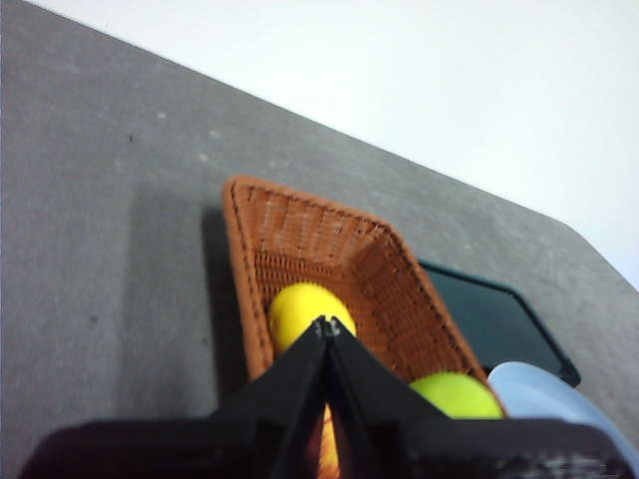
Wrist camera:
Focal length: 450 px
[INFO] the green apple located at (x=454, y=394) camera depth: 28.9 centimeters
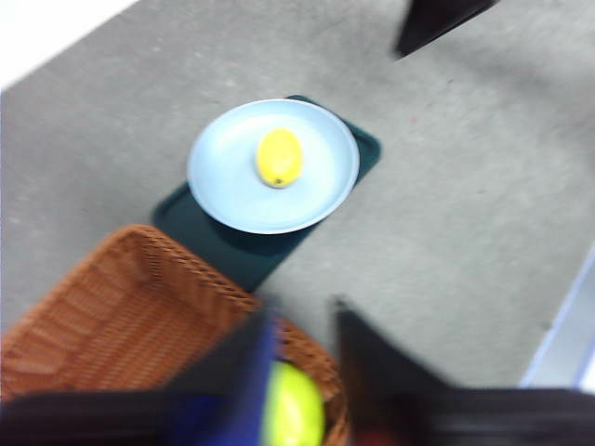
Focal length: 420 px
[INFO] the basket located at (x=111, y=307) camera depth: 44.7 centimeters
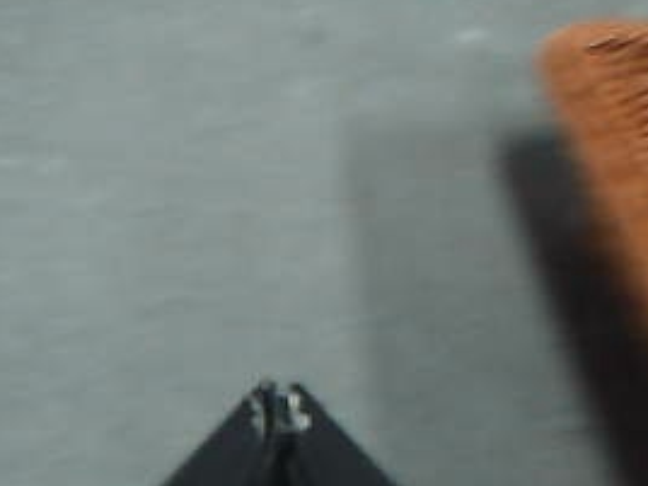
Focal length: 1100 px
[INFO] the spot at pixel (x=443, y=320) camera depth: 34.2 centimeters
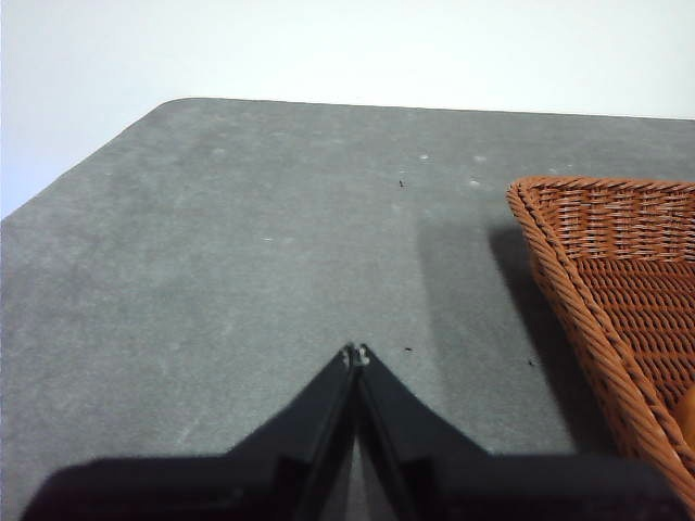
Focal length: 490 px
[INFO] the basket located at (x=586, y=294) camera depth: 24.9 centimeters
